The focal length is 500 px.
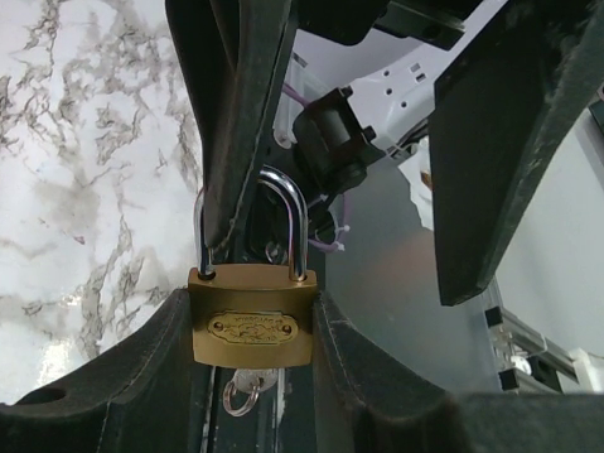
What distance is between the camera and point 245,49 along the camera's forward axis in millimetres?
94

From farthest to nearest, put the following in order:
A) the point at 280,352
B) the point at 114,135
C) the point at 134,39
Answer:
the point at 134,39 → the point at 114,135 → the point at 280,352

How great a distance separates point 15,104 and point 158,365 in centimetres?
38.7

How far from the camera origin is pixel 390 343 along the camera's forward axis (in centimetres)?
60.7

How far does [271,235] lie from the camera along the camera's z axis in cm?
52.6

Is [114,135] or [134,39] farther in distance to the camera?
[134,39]

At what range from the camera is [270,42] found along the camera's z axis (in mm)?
94

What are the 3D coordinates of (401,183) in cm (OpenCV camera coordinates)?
(16.7, -7.2, 84.6)

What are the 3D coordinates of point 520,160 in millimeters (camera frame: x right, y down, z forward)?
(49, -15, 114)

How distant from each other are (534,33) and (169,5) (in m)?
0.091

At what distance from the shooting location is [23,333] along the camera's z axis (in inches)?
12.36

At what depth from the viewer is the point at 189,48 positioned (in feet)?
0.416

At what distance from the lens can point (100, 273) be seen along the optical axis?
1.231 ft

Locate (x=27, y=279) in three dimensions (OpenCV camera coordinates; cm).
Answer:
(-19.2, 3.7, 33.2)

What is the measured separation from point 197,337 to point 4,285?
249 mm

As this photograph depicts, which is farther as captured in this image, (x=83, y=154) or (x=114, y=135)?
(x=114, y=135)

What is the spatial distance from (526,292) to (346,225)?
2.184 m

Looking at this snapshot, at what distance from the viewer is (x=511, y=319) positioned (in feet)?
2.760

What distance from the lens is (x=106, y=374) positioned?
0.083m

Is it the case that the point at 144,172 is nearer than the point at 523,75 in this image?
No

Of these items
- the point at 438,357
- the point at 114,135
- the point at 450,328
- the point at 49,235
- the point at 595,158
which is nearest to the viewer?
the point at 49,235

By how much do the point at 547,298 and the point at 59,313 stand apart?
2533 mm

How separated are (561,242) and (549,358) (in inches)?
69.46
